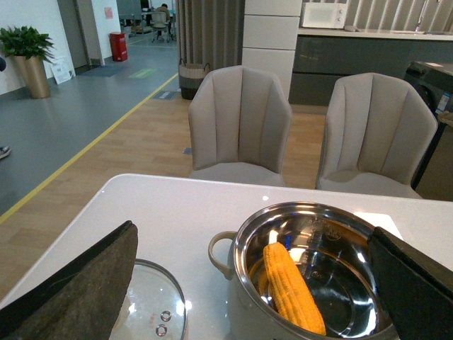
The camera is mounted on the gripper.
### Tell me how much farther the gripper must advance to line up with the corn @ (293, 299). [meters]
~0.159 meters

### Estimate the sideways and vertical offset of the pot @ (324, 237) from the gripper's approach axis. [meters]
Right 0.155 meters; down 0.254 meters

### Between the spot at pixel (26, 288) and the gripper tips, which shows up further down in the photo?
The spot at pixel (26, 288)

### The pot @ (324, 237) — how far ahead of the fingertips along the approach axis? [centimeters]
~27.4 centimeters

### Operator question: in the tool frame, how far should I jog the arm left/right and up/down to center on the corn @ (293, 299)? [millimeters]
Right 79 millimeters; down 255 millimeters

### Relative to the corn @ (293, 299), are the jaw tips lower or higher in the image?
Higher

